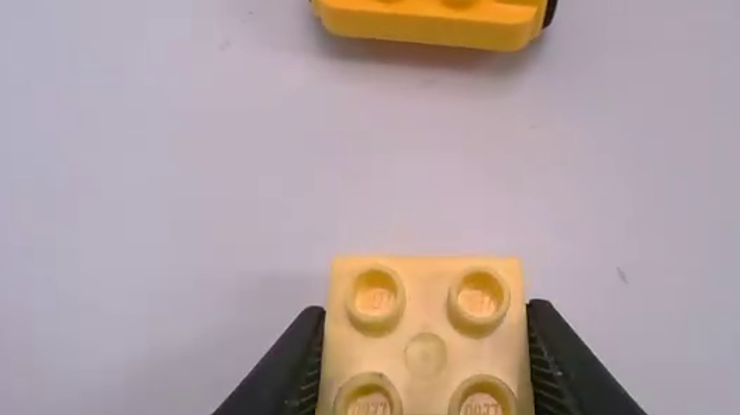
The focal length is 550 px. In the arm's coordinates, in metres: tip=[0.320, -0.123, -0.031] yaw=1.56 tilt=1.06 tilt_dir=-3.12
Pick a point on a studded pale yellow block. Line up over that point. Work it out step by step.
Studded pale yellow block: at (424, 355)
Where the gripper would land: (431, 335)
Gap right in the image ≈ 0.000 m
Gap up in the image ≈ -0.005 m
Image right, in the arm's axes = (cos(yaw), sin(yaw)) = (cos(1.56), sin(1.56)) = (0.011, 1.000)
Image up, in the arm's axes = (-sin(yaw), cos(yaw)) = (-1.000, 0.011)
Move = gap right × image right + gap up × image up = 0.000 × (0.011, 1.000) + (-0.005) × (-1.000, 0.011) = (0.005, 0.000) m
Goal = tip + move = (0.320, -0.123) + (0.005, 0.000) = (0.325, -0.123) m
Distance to move = √(0.005² + 0.000²) = 0.005 m
Already lined up (within 0.02 m)? 0.005 < 0.02, so yes
